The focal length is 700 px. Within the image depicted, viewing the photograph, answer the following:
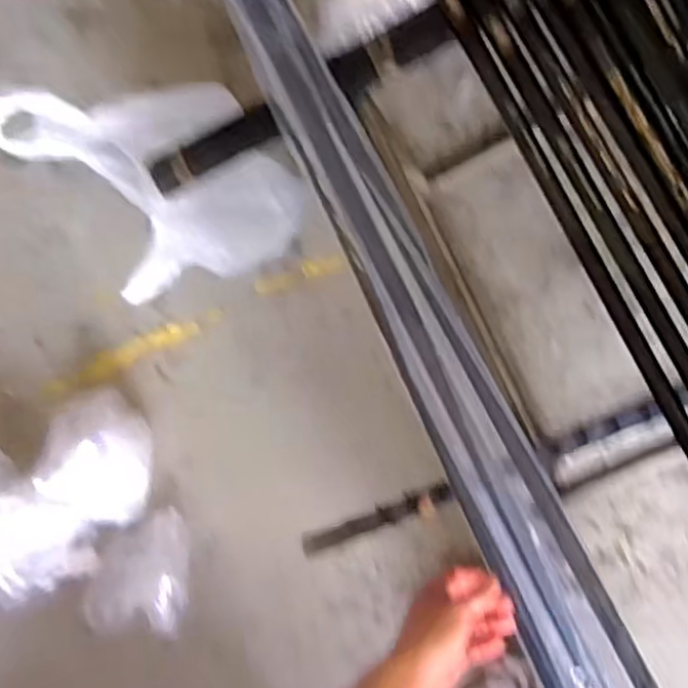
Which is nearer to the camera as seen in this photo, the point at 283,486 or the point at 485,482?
the point at 485,482

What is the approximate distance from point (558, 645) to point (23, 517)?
0.95m

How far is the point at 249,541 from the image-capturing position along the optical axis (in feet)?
4.23

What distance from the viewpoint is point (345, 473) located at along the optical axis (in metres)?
1.23

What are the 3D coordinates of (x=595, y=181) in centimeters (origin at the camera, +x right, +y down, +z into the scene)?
(24.1, -15.4, 65.0)

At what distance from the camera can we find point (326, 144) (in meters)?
0.73

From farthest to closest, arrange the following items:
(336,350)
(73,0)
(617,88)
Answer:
(73,0), (336,350), (617,88)

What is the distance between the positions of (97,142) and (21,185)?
45.9cm

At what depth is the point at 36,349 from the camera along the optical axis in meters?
1.49

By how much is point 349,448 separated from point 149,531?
405 millimetres

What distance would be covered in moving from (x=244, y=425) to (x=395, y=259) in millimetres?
697

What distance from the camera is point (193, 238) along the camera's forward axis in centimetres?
112.3

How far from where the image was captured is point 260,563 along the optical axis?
1.28 m

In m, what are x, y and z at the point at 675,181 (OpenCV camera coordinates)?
(0.299, -0.146, 0.605)

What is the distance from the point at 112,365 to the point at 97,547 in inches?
13.31

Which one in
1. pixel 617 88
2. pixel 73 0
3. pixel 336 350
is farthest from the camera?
pixel 73 0

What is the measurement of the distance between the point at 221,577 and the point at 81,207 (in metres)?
0.76

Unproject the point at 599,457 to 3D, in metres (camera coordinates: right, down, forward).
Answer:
(0.412, 0.184, 1.082)

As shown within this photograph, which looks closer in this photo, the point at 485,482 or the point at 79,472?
the point at 485,482

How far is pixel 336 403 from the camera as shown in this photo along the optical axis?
4.063 ft

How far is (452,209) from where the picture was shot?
121.8 cm

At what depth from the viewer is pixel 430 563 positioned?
1177mm

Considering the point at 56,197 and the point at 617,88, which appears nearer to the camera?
the point at 617,88
